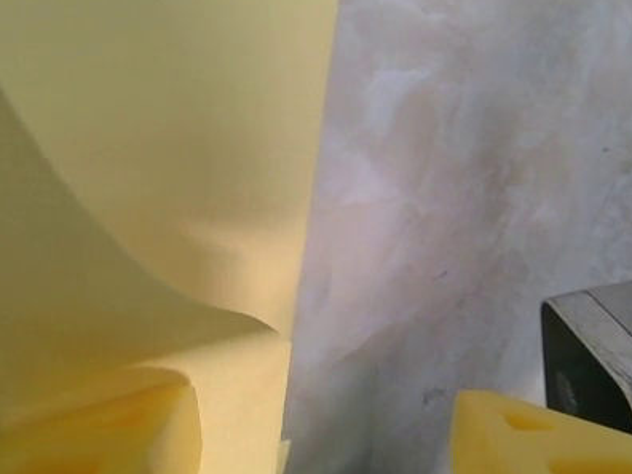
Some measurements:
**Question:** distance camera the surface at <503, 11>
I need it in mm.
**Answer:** 154 millimetres

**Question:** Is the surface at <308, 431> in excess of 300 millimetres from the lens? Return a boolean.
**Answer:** False

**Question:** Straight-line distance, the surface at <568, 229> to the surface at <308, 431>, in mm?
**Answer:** 148 millimetres

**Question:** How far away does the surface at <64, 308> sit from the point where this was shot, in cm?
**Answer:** 8.6 centimetres

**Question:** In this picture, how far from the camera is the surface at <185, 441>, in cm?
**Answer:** 8.9 centimetres

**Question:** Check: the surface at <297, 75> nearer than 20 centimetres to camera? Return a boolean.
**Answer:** True

